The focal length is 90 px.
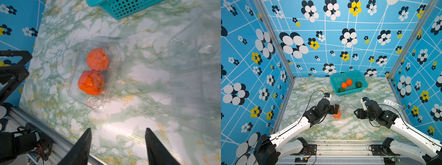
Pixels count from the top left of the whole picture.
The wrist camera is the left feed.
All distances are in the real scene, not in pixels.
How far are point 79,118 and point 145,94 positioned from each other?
0.756 ft

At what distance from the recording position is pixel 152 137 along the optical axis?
3.03 inches

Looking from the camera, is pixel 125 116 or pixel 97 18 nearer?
pixel 125 116

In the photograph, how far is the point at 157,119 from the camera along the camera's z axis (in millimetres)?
218

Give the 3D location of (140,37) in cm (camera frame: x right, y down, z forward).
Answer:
(8.9, -12.5, 26.8)

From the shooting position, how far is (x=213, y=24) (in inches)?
7.68

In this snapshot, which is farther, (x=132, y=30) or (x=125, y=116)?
(x=132, y=30)

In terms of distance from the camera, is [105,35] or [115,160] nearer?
[115,160]

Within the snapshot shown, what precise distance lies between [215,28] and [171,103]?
7.31 inches

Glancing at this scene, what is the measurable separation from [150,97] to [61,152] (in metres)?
0.353

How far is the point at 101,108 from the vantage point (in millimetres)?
289

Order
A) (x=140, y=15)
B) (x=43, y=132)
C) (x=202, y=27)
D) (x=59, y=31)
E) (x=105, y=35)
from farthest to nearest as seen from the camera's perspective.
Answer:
(x=59, y=31)
(x=43, y=132)
(x=105, y=35)
(x=140, y=15)
(x=202, y=27)

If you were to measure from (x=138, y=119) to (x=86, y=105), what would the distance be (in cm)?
17.5

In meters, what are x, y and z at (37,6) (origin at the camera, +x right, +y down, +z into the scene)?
(-0.433, -0.420, 0.566)

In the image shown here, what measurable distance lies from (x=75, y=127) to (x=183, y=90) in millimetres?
332

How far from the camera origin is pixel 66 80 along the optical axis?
38.1 centimetres

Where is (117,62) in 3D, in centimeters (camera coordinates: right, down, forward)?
(2.5, -5.8, 28.8)

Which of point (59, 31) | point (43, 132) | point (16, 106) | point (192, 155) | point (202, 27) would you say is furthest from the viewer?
point (16, 106)

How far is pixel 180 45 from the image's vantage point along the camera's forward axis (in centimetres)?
21.9

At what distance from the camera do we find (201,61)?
196 millimetres

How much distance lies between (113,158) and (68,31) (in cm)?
47.7

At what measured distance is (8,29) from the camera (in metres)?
0.496

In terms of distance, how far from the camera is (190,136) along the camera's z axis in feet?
0.613
